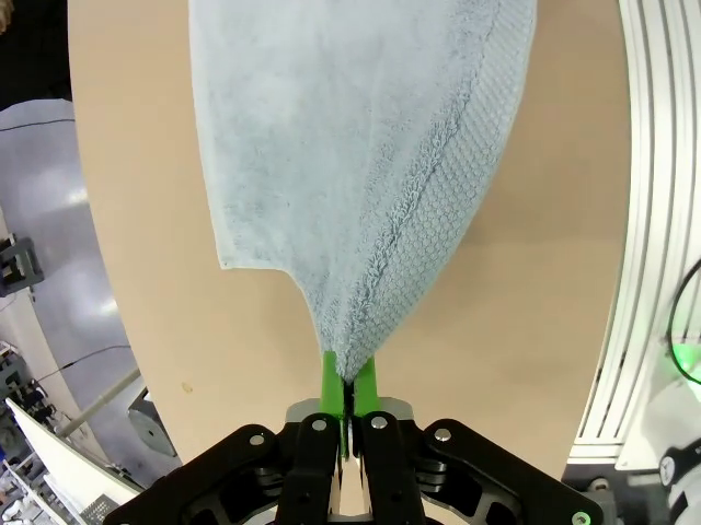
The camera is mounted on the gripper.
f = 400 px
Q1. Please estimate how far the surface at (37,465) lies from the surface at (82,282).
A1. About 279.3 centimetres

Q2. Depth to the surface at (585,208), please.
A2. About 26.2 centimetres

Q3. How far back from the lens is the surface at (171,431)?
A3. About 58.7 centimetres

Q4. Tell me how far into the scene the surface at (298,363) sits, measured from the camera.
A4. About 41.7 centimetres

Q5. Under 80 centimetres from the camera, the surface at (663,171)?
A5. Yes

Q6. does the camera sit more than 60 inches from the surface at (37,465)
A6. Yes

